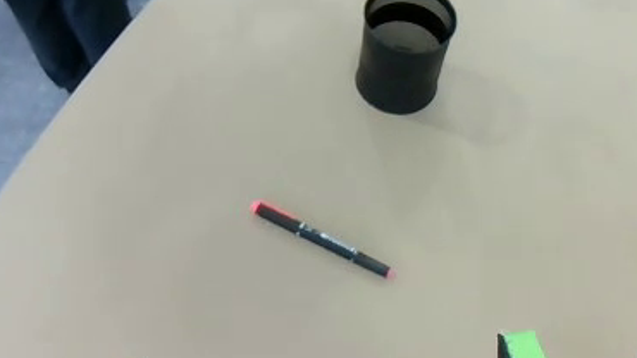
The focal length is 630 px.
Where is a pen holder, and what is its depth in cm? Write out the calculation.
Position in the image: (408, 14)
Opposite edges: (361, 42), (445, 52)
Apparent span = √((445 − 361)² + (52 − 42)²) = 85 px
Physical span ≈ 7.4 cm
Depth = focal length × physical span / apparent span = 630 × 7.4 / 85 = 54.8 cm
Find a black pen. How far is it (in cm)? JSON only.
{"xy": [259, 207], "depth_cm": 54.8}
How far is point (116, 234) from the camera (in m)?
0.543
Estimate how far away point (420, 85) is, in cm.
56.6
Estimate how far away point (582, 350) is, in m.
0.506
